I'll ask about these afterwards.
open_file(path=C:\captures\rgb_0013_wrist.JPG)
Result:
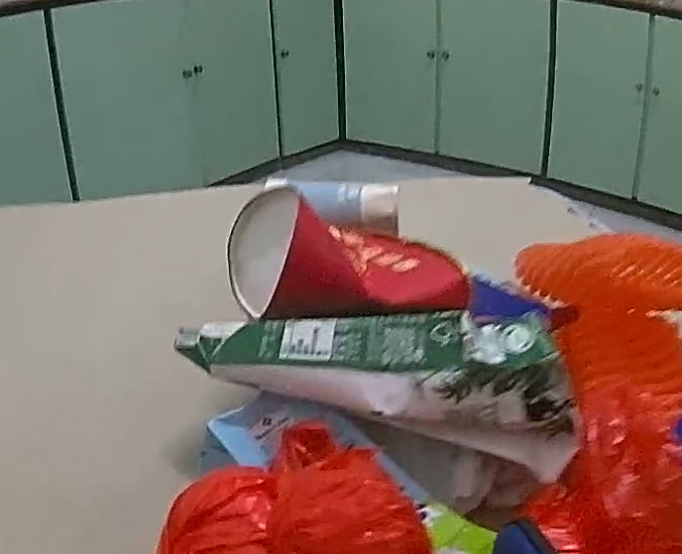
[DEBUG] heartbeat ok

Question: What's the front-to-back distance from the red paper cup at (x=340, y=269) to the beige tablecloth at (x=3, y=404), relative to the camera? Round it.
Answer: 4 cm

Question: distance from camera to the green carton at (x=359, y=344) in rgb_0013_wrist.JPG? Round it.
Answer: 21 cm

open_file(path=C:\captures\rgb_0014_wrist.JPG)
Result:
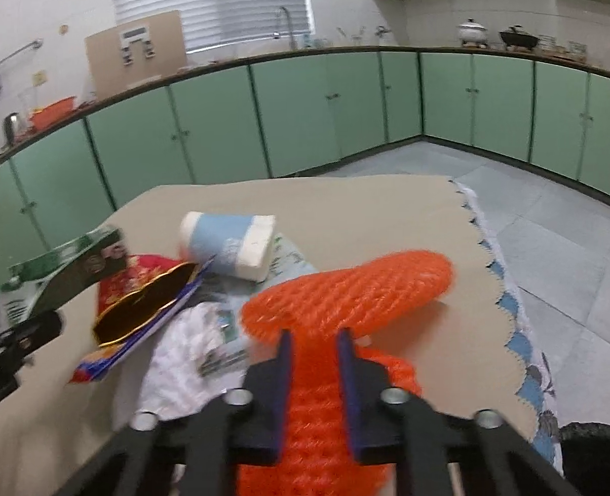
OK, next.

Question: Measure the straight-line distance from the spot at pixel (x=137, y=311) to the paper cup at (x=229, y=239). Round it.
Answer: 9 cm

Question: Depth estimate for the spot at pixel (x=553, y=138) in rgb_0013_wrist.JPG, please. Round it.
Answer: 219 cm

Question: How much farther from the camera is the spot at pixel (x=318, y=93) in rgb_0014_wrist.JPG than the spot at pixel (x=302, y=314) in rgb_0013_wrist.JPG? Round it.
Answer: 146 cm

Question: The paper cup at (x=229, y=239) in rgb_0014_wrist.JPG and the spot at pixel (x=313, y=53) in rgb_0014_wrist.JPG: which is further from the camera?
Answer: the spot at pixel (x=313, y=53) in rgb_0014_wrist.JPG

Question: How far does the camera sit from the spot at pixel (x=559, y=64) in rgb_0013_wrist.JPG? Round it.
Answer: 206 cm

